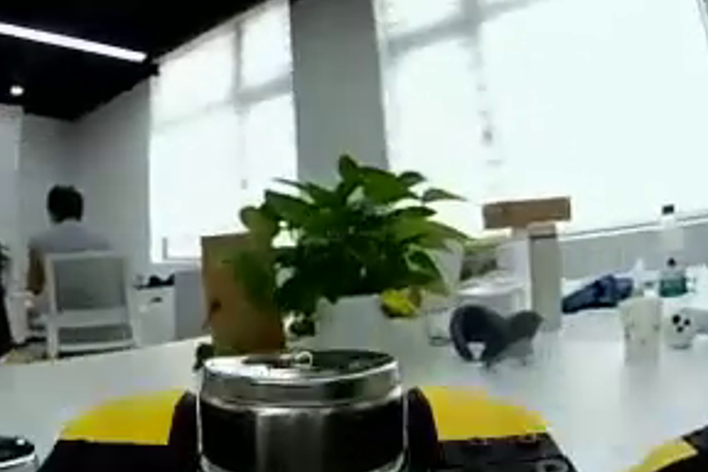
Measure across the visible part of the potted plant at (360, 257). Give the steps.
Actual size ≈ 37.0 cm
Endpoints: (247, 230), (443, 278)
Size in the image = √((443 - 247)² + (278 - 230)²) = 202 px
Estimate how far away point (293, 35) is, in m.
3.257
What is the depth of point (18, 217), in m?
4.460
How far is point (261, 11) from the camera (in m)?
3.550
